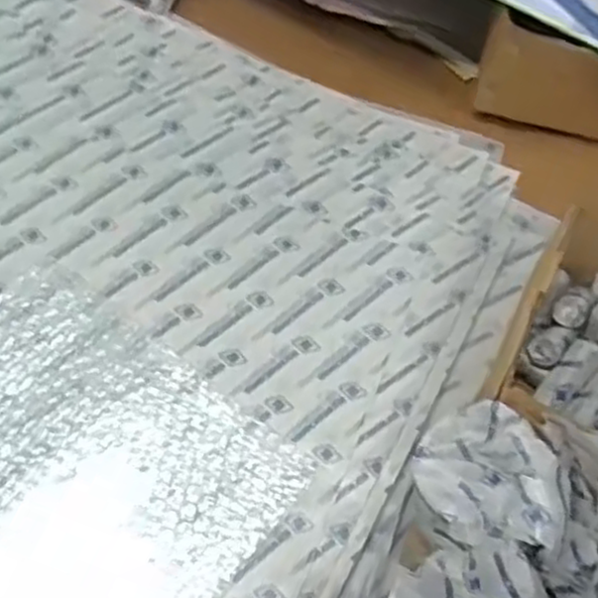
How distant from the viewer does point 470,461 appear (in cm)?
43.8

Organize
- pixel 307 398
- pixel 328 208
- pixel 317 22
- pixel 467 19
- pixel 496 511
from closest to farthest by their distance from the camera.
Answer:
pixel 496 511
pixel 307 398
pixel 328 208
pixel 467 19
pixel 317 22

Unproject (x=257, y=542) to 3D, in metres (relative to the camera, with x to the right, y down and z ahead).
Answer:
(-0.025, 0.150, 0.447)

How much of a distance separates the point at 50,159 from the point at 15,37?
11.9cm

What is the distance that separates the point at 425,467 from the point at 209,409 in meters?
0.145

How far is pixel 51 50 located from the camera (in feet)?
2.056

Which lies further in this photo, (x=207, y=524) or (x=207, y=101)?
(x=207, y=101)

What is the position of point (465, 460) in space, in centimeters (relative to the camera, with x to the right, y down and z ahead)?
(10.1, 9.9, 43.8)

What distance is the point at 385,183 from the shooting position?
0.566 metres

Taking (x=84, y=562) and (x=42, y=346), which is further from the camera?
(x=42, y=346)

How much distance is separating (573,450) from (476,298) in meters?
0.145

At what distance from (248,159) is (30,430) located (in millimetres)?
246

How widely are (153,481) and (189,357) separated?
0.282ft

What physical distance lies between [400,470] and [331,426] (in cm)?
5.3

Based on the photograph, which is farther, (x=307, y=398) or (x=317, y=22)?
(x=317, y=22)

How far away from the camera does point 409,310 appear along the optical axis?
1.698ft

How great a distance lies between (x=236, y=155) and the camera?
0.577m

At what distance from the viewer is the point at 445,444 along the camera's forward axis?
17.37 inches

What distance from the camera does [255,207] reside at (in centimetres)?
55.6

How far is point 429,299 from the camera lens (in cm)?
52.2

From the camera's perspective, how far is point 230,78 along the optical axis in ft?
2.007

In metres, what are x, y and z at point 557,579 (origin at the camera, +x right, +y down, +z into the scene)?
(0.151, 0.164, 0.409)

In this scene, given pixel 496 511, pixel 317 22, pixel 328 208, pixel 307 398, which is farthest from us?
pixel 317 22
